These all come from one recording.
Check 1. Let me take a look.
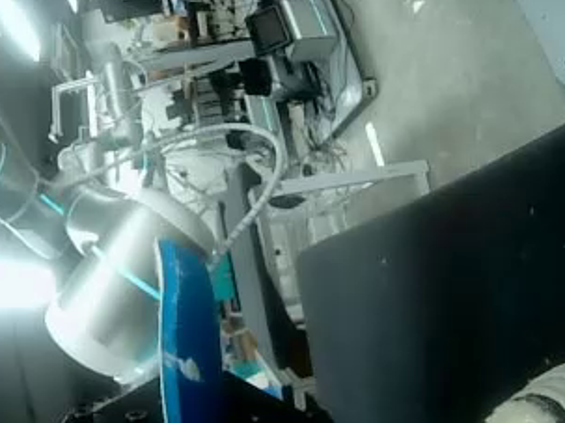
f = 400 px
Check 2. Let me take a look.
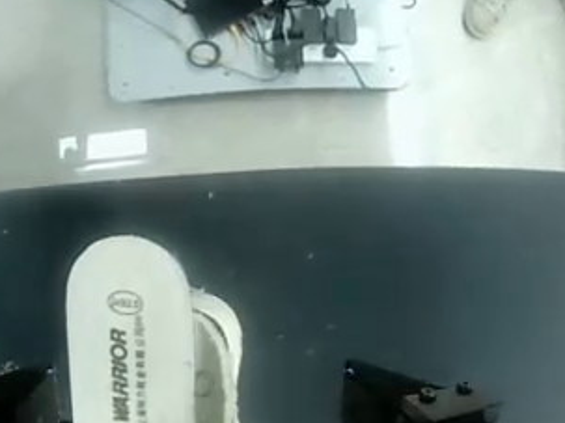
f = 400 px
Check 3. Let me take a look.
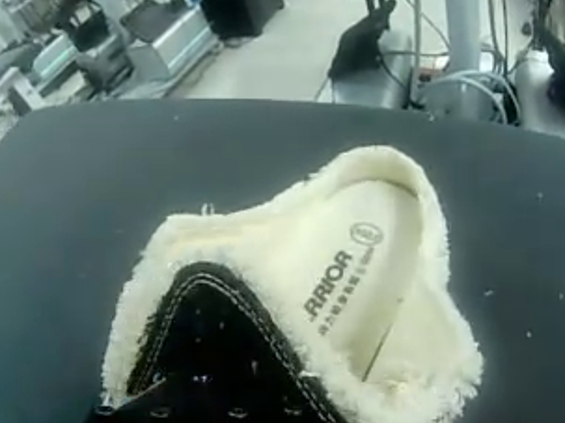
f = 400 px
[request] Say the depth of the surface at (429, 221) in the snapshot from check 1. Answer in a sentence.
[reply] The image puts the surface at (429, 221) in the snapshot from check 1 at a depth of 10.5 inches.
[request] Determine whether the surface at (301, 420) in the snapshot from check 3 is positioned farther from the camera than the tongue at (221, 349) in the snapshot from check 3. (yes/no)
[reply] No.
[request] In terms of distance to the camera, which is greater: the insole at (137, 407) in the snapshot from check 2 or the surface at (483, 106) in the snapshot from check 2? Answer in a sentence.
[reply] As for the insole at (137, 407) in the snapshot from check 2 and the surface at (483, 106) in the snapshot from check 2, the farther away is the surface at (483, 106) in the snapshot from check 2.
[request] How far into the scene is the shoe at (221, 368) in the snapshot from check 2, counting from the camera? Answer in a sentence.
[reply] Relative to the camera, the shoe at (221, 368) in the snapshot from check 2 sits at a depth of 11.3 inches.
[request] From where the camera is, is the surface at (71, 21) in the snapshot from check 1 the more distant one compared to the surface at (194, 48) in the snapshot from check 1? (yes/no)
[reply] Yes.
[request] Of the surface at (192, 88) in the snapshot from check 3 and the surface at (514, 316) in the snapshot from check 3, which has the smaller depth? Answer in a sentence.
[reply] In the depth comparison of the surface at (192, 88) in the snapshot from check 3 and the surface at (514, 316) in the snapshot from check 3, the closer one is the surface at (514, 316) in the snapshot from check 3.
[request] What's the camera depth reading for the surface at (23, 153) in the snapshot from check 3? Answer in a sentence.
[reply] The image puts the surface at (23, 153) in the snapshot from check 3 at a depth of 17.5 inches.
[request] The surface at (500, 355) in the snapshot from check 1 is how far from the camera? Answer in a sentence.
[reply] Measured from the camera, the surface at (500, 355) in the snapshot from check 1 is 7.8 inches away.
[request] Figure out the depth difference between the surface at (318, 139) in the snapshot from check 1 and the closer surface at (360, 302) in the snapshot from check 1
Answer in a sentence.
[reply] The front-to-back separation from the surface at (360, 302) in the snapshot from check 1 back to the surface at (318, 139) in the snapshot from check 1 is 74.5 inches.
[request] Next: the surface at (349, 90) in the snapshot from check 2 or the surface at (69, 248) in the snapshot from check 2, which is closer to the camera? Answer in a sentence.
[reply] Depth-wise, of the surface at (349, 90) in the snapshot from check 2 and the surface at (69, 248) in the snapshot from check 2, the nearer is the surface at (69, 248) in the snapshot from check 2.
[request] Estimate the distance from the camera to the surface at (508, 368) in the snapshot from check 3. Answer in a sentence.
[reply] The image puts the surface at (508, 368) in the snapshot from check 3 at a depth of 6.5 inches.
